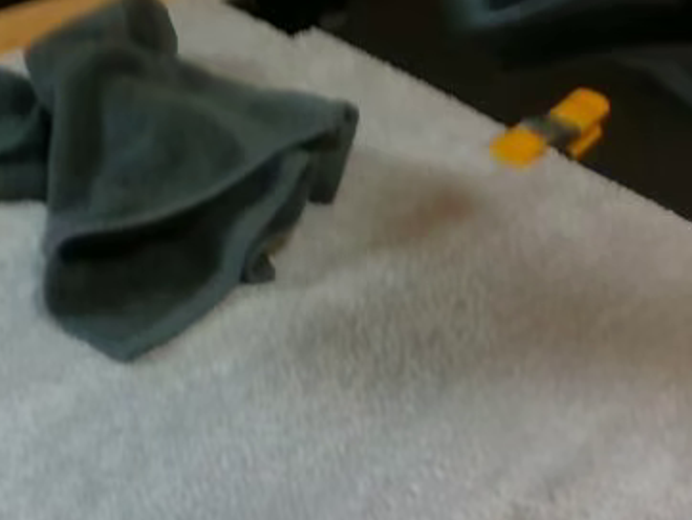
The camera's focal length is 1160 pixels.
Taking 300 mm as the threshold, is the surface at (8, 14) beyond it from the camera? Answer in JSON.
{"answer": true}
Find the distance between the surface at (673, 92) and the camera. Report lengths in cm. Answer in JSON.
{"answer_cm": 124.2}
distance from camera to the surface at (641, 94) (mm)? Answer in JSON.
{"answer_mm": 1230}
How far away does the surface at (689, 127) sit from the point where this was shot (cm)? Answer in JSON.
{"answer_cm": 119.5}
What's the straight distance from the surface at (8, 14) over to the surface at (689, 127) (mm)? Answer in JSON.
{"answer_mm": 741}
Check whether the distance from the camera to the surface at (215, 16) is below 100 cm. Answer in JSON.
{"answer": true}
